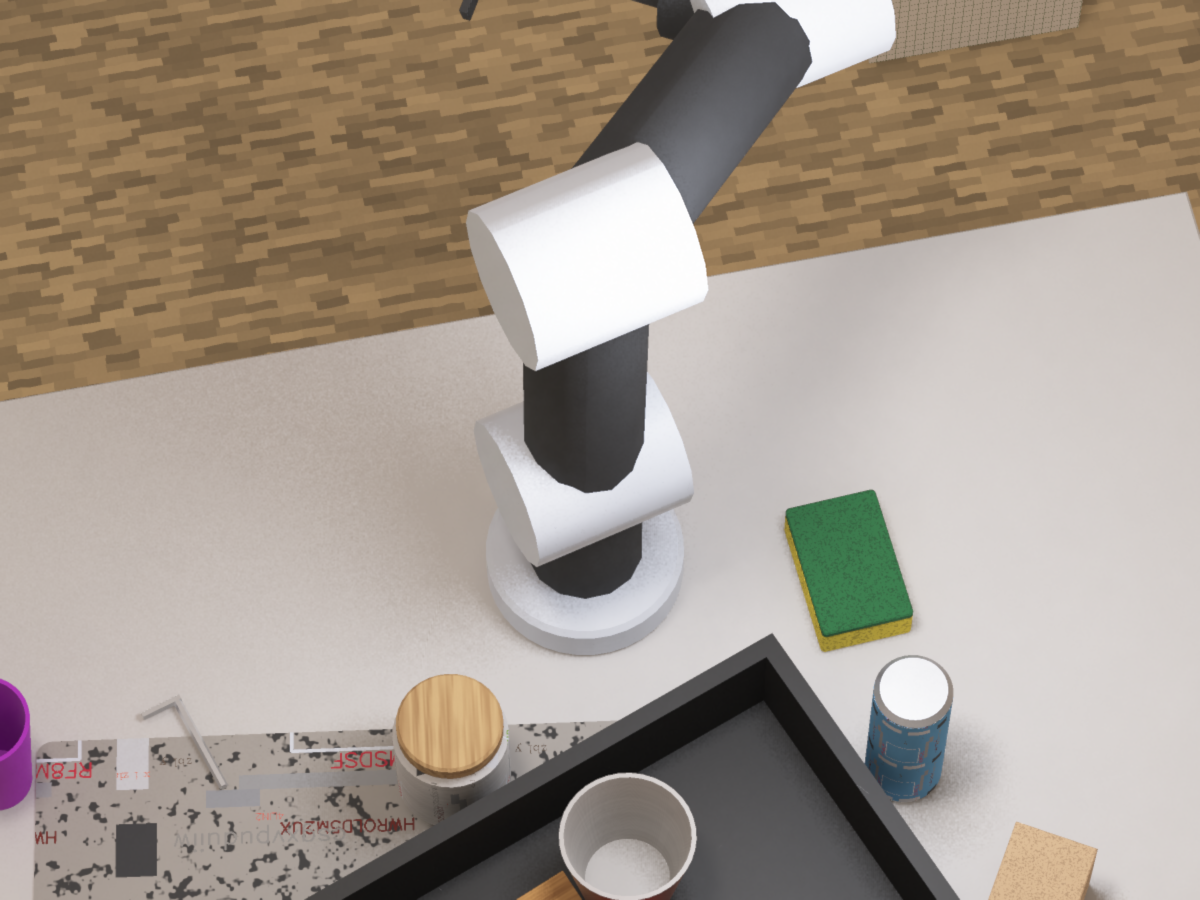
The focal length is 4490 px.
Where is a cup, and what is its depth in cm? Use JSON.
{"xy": [627, 838], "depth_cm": 306.0}
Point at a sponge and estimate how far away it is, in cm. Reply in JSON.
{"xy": [848, 570], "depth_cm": 312.7}
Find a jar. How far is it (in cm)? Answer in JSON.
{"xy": [449, 746], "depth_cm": 299.5}
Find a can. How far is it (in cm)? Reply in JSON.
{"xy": [909, 726], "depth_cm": 296.4}
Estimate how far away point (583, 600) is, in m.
3.113
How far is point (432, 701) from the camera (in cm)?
301.0
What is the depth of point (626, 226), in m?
2.708
